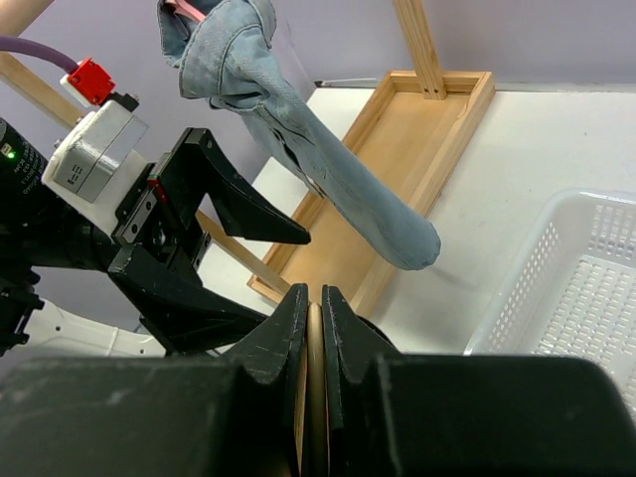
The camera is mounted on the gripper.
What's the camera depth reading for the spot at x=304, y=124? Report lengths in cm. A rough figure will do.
32
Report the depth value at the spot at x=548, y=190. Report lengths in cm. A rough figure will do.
61
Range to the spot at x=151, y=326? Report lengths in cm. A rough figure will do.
24
